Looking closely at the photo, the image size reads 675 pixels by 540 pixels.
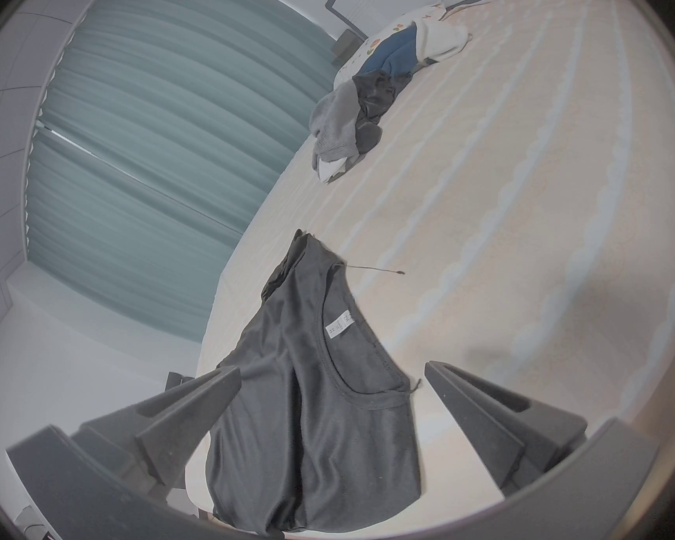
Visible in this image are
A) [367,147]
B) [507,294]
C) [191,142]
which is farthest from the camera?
[191,142]

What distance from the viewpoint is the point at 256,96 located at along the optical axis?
1.057 m

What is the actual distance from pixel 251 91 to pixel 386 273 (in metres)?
1.603

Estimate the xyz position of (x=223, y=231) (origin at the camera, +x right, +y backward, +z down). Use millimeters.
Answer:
(-943, -1522, -317)

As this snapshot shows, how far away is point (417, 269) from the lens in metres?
0.181

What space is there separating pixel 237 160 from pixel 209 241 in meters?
0.717

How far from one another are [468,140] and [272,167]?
1.491 meters

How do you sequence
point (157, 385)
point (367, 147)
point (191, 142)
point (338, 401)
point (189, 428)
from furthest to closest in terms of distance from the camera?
point (157, 385)
point (191, 142)
point (367, 147)
point (338, 401)
point (189, 428)

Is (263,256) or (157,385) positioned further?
(157,385)

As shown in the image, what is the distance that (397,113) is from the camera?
1.097 ft

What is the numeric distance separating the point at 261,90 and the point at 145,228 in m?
1.436

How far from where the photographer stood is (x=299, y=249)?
0.374 metres

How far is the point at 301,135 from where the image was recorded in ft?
4.290

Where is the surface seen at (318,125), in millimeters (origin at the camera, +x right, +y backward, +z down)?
(-37, -367, -301)

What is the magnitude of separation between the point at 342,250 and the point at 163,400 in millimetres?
255

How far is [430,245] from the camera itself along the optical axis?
0.585 ft

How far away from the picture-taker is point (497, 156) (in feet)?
0.480

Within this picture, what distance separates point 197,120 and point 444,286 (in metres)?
1.714

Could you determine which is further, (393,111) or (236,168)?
(236,168)

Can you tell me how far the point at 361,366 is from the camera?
177mm

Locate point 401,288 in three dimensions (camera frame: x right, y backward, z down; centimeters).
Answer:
(6.0, -18.6, 1.7)

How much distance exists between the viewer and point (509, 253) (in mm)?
120

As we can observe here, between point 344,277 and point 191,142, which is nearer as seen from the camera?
point 344,277
